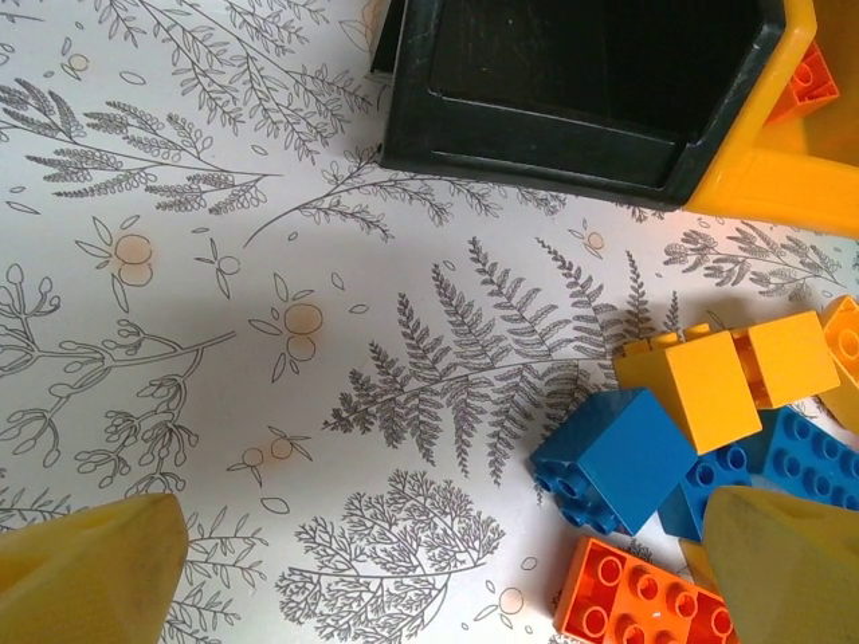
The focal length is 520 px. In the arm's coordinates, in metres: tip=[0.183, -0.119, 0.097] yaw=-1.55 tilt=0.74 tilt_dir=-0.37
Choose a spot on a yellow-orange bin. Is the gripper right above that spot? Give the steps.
Yellow-orange bin: pixel (788, 173)
Spot straight below the gripper: (357, 482)
Offset right in the picture ≈ 0.159 m
Offset up in the picture ≈ 0.112 m
Picture right, in the arm's axes = (cos(yaw), sin(yaw)) = (cos(-1.55), sin(-1.55)) = (0.021, -1.000)
Picture up, in the arm's axes = (-sin(yaw), cos(yaw)) = (1.000, 0.021)
Move = offset right × picture right + offset up × picture up = 0.159 × (0.021, -1.000) + 0.112 × (1.000, 0.021) = (0.115, -0.157) m
Target = tip + move = (0.183, -0.119) + (0.115, -0.157) = (0.298, -0.276) m
Length of the move = √(0.115² + (-0.157)²) = 0.195 m
Lined up (within 0.02 m)? 0.195 ≥ 0.02, so no
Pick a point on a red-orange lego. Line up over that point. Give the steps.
Red-orange lego: pixel (619, 600)
Spot straight below the gripper: (357, 482)
Offset right in the picture ≈ 0.086 m
Offset up in the picture ≈ -0.041 m
Picture right, in the arm's axes = (cos(yaw), sin(yaw)) = (cos(-1.55), sin(-1.55)) = (0.021, -1.000)
Picture up, in the arm's axes = (-sin(yaw), cos(yaw)) = (1.000, 0.021)
Move = offset right × picture right + offset up × picture up = 0.086 × (0.021, -1.000) + (-0.041) × (1.000, 0.021) = (-0.039, -0.087) m
Target = tip + move = (0.183, -0.119) + (-0.039, -0.087) = (0.144, -0.206) m
Length of the move = √((-0.039)² + (-0.087)²) = 0.095 m
Already lined up (within 0.02 m)? 0.095 ≥ 0.02, so no
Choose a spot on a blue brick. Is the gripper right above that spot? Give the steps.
Blue brick: pixel (619, 455)
Spot straight below the gripper: (357, 482)
Offset right in the picture ≈ 0.079 m
Offset up in the picture ≈ 0.006 m
Picture right, in the arm's axes = (cos(yaw), sin(yaw)) = (cos(-1.55), sin(-1.55)) = (0.021, -1.000)
Picture up, in the arm's axes = (-sin(yaw), cos(yaw)) = (1.000, 0.021)
Move = offset right × picture right + offset up × picture up = 0.079 × (0.021, -1.000) + 0.006 × (1.000, 0.021) = (0.008, -0.079) m
Target = tip + move = (0.183, -0.119) + (0.008, -0.079) = (0.191, -0.198) m
Length of the move = √(0.008² + (-0.079)²) = 0.079 m
Lined up (within 0.02 m)? 0.079 ≥ 0.02, so no
